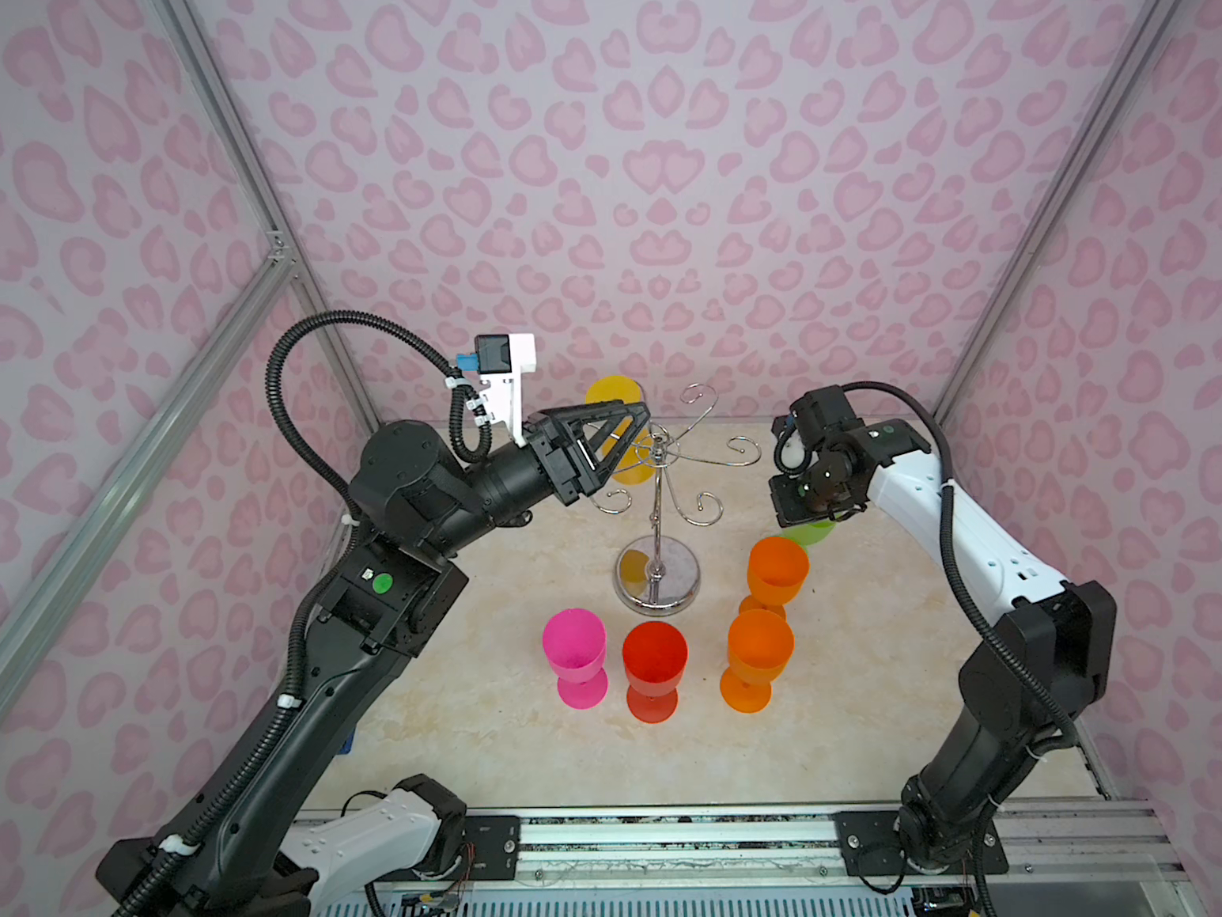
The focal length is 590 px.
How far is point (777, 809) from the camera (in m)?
0.79
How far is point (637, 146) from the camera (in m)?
0.86
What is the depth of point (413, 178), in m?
0.89
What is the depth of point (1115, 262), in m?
0.83
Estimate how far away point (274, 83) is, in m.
0.79
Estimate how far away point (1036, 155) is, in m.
0.87
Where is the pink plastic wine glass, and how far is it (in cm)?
(576, 643), 79.3 cm
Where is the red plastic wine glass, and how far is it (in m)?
(655, 654), 0.761 m
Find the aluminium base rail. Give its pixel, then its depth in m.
(1120, 861), 0.736 m
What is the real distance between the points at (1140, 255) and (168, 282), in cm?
125.4
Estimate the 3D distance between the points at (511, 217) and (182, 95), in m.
0.43
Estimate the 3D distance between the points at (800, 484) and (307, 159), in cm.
83.9
